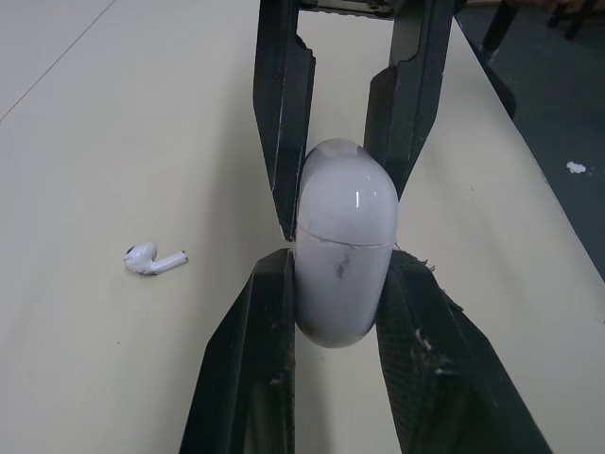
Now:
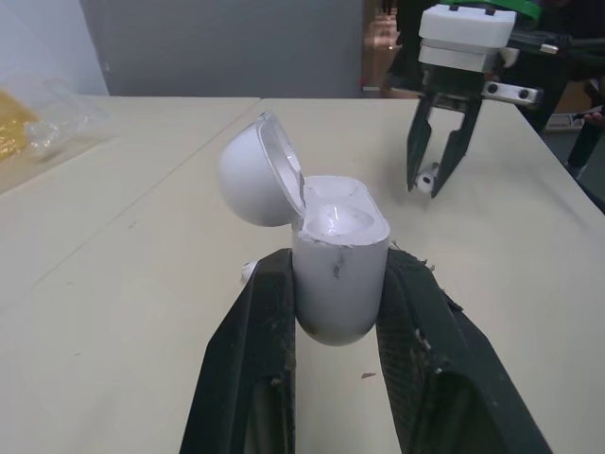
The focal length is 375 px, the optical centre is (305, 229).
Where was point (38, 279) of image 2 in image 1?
out of view
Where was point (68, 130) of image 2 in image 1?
out of view
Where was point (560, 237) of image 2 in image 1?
[477, 159]
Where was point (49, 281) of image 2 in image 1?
out of view
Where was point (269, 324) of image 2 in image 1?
on the gripper
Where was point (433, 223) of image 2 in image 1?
hidden
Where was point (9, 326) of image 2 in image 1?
out of view
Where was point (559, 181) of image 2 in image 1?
[477, 87]
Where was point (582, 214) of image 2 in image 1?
[499, 128]
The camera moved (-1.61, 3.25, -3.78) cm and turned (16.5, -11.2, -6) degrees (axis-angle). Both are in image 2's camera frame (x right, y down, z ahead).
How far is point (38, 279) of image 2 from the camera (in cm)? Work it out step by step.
Same point in image 1: out of view, so can't triangulate
Depth by eye: about 26.6 cm
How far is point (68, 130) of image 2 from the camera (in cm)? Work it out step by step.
Same point in image 1: out of view, so can't triangulate
Depth by eye: about 50.8 cm
